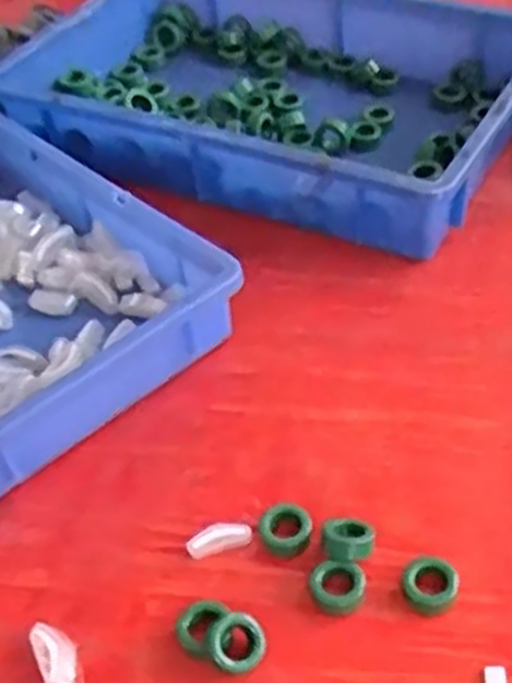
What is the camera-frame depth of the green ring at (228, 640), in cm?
44.9
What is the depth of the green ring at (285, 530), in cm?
50.3
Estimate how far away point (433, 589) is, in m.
0.472
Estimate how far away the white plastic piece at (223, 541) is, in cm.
50.4
